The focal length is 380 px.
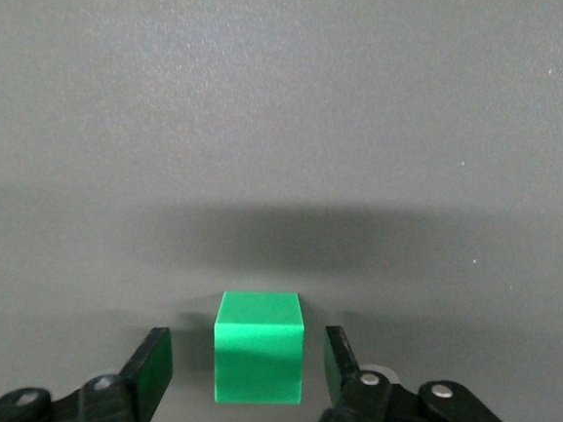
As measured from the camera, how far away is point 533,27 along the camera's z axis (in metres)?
0.160

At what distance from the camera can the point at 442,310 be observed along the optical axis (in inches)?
7.04

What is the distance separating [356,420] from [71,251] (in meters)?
0.142

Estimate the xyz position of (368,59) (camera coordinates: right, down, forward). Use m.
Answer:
(0.036, -0.063, 0.160)

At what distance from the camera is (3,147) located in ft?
0.524

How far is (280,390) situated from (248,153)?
0.098 meters

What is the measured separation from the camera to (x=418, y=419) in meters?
0.101

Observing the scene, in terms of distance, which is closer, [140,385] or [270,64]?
[140,385]

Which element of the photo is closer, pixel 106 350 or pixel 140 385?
pixel 140 385

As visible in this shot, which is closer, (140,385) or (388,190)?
(140,385)

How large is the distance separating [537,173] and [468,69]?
5.6 centimetres

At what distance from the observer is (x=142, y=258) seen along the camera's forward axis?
170mm

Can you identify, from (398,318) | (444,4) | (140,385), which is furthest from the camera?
(398,318)

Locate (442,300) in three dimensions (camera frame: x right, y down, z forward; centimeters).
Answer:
(7.6, 4.2, 17.8)

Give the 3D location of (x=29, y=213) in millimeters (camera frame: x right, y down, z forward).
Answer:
(-112, 1, 165)

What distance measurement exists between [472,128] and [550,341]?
111mm

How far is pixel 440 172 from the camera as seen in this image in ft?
0.553

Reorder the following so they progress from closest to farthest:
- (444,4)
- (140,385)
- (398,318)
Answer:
(140,385) < (444,4) < (398,318)

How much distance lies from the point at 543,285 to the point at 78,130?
223mm

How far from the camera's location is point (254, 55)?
158mm

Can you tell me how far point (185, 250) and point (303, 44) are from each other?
0.103 m

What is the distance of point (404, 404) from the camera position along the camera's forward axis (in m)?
0.107

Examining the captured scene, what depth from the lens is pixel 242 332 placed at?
14.1cm
